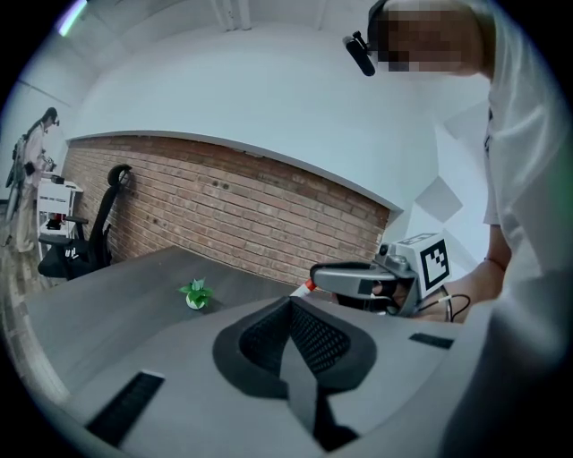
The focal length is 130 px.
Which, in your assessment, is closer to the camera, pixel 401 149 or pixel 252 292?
pixel 252 292

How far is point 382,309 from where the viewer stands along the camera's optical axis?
0.167 meters

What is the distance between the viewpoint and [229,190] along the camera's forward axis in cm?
73.6

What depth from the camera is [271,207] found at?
760mm

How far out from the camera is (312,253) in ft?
2.621

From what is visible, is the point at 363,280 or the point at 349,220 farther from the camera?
the point at 349,220

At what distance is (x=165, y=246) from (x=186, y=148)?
26.62 inches

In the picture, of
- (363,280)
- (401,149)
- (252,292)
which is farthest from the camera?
(401,149)

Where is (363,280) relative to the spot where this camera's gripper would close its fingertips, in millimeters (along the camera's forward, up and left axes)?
(44, -12, -90)

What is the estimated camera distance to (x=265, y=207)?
2.486 feet

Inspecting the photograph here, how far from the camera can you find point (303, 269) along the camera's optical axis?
0.804 meters

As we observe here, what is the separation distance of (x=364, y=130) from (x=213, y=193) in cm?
96.6

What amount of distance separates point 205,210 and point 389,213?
3.946 feet

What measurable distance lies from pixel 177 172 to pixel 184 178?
82mm

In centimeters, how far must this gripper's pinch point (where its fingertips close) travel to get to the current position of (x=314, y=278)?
8.7

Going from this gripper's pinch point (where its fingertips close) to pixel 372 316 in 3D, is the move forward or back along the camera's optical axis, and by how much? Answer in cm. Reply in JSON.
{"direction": "back", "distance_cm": 4.1}

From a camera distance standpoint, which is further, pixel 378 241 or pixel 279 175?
pixel 378 241

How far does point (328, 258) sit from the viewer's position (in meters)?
0.808

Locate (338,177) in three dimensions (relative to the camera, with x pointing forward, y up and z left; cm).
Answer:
(65.0, 27.0, -26.7)

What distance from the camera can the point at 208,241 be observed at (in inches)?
29.52

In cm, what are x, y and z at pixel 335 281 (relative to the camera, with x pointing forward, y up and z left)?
(17.4, -7.1, -6.6)

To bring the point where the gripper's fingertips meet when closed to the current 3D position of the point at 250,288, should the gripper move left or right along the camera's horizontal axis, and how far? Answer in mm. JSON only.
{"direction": "left", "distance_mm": 189}

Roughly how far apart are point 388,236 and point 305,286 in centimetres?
85.6

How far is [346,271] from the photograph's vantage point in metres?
0.175

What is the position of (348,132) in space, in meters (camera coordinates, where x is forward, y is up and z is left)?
(0.614, 0.535, -0.338)

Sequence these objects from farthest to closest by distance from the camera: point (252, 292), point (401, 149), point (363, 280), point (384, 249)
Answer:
point (401, 149) > point (252, 292) > point (384, 249) > point (363, 280)

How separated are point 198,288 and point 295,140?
0.746m
